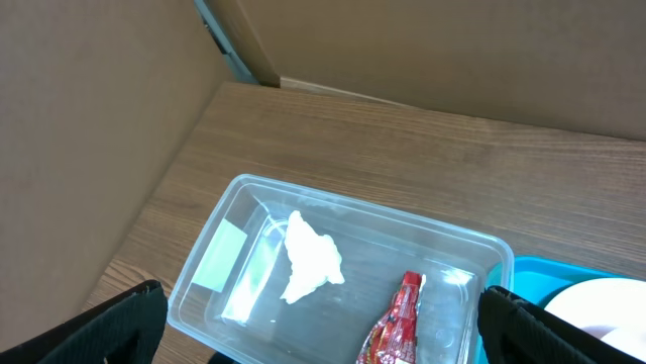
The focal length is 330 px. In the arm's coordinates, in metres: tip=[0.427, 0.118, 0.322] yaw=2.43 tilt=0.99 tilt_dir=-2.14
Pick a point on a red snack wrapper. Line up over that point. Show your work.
Red snack wrapper: pixel (389, 348)
Spot straight below the gripper: (380, 350)
Error right in the picture ≈ 0.009 m
Error up in the picture ≈ 0.001 m
Picture right, in the arm's axes = (cos(yaw), sin(yaw)) = (cos(2.43), sin(2.43)) = (-0.757, 0.653)
Picture up, in the arm's axes = (-sin(yaw), cos(yaw)) = (-0.653, -0.757)
Move = error right × picture right + error up × picture up = 0.009 × (-0.757, 0.653) + 0.001 × (-0.653, -0.757) = (-0.007, 0.005) m
Goal = tip + move = (0.427, 0.118) + (-0.007, 0.005) = (0.420, 0.123) m
Length of the move = √((-0.007)² + 0.005²) = 0.009 m
Lined up already (within 0.02 m)? 0.009 < 0.02, so yes
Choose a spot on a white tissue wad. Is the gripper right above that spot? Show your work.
White tissue wad: pixel (313, 253)
Spot straight below the gripper: (380, 350)
Error right in the picture ≈ -0.071 m
Error up in the picture ≈ 0.104 m
Picture right, in the arm's axes = (cos(yaw), sin(yaw)) = (cos(2.43), sin(2.43)) = (-0.757, 0.653)
Picture up, in the arm's axes = (-sin(yaw), cos(yaw)) = (-0.653, -0.757)
Move = error right × picture right + error up × picture up = -0.071 × (-0.757, 0.653) + 0.104 × (-0.653, -0.757) = (-0.014, -0.125) m
Goal = tip + move = (0.427, 0.118) + (-0.014, -0.125) = (0.413, -0.007) m
Length of the move = √((-0.014)² + (-0.125)²) = 0.126 m
Lined up (within 0.02 m)? 0.126 ≥ 0.02, so no
